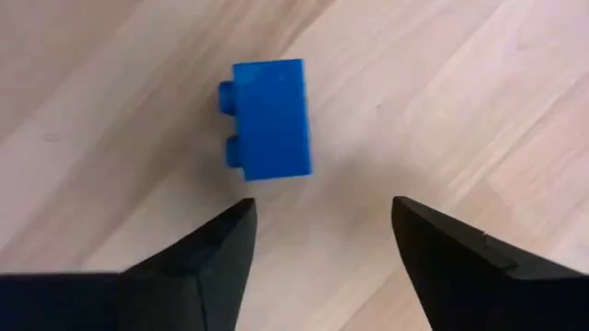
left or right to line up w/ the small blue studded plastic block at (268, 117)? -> left
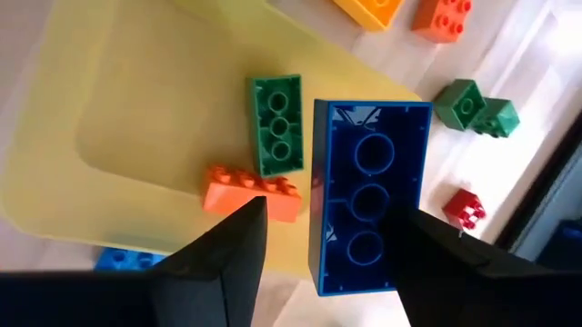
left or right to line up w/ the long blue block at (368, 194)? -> right
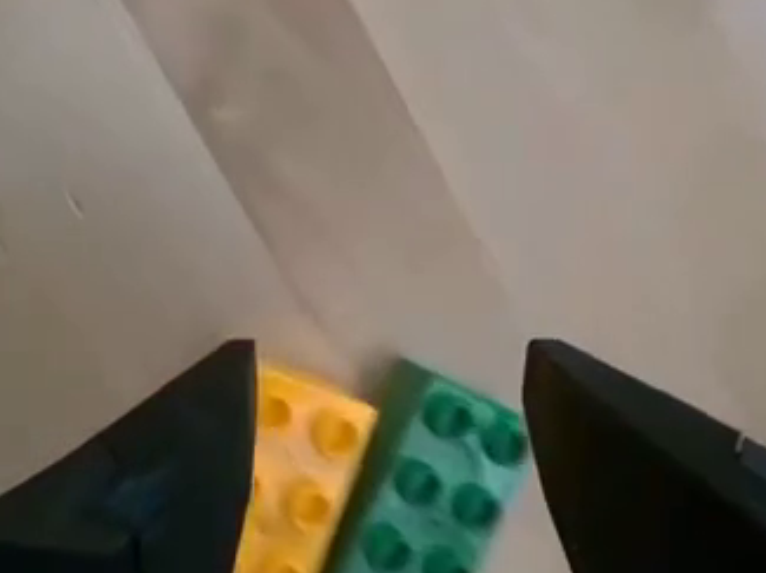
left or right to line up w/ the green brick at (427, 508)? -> right
